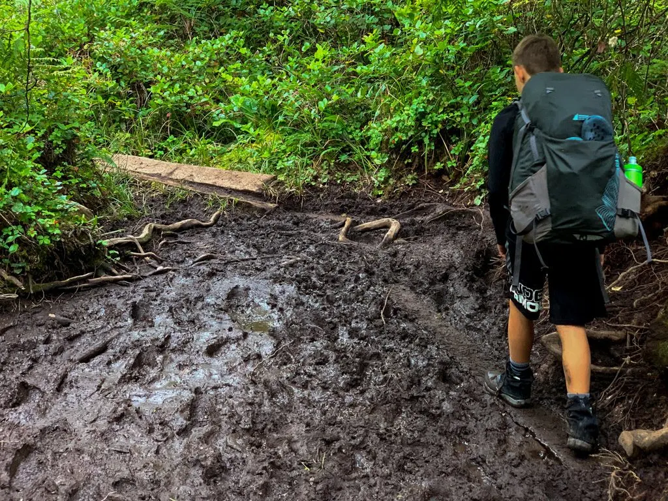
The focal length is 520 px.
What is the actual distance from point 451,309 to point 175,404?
214cm

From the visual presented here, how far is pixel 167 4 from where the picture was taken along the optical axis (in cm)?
991

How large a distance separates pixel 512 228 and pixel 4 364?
11.0 ft

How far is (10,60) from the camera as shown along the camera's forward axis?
4586 millimetres

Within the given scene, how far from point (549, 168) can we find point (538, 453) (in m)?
1.49

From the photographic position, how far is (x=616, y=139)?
12.6ft

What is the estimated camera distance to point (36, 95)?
4770mm

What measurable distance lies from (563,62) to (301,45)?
214 inches

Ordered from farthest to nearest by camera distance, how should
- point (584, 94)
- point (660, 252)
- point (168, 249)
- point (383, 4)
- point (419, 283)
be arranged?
point (383, 4) > point (168, 249) > point (419, 283) > point (660, 252) > point (584, 94)

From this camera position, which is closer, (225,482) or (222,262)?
(225,482)

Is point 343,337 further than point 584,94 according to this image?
Yes

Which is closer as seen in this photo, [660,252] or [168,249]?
[660,252]

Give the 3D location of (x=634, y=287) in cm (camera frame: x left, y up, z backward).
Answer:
(-198, -24, -346)

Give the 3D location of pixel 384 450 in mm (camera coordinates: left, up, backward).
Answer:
(-266, -1053, -2758)

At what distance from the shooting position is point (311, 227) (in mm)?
5574

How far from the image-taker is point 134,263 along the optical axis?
16.1ft

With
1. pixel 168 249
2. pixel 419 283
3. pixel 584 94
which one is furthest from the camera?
pixel 168 249

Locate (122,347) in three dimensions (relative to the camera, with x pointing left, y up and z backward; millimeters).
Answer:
(1487, -680, -3680)

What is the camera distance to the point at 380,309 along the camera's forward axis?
404 cm

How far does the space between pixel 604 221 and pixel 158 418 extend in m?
2.56

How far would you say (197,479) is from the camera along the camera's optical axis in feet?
8.54

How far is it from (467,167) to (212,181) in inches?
120

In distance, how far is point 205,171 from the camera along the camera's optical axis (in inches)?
261
